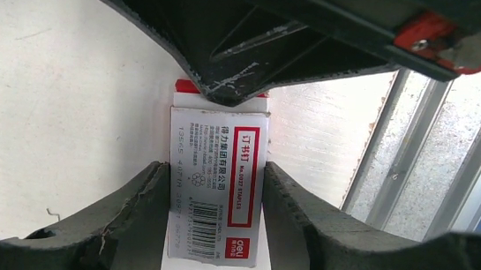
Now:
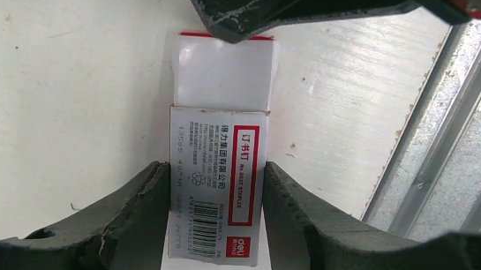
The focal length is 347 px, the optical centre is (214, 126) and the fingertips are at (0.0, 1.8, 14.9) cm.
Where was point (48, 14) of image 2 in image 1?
[17, 16]
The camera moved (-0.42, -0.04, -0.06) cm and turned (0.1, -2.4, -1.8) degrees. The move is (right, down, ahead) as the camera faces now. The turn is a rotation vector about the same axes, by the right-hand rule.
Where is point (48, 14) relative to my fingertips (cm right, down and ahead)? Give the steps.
In image 1: (17, 16)
Lens distortion: small, but the point shifts too little to triangulate reliably
Depth by eye ≈ 14.2 cm
Right of the camera = (x − centre x) × depth ÷ focal length = (48 − 214) × 14.2 ÷ 347 = -6.8 cm
Down from the camera = (y − centre y) × depth ÷ focal length = (14 − 126) × 14.2 ÷ 347 = -4.6 cm
Offset = (right, down, depth) − fingertips = (-6.8, -4.6, 14.2) − (0.0, 1.8, 14.9) = (-6.8, -6.4, -0.7) cm
Would closing now pinch that exact spot? no
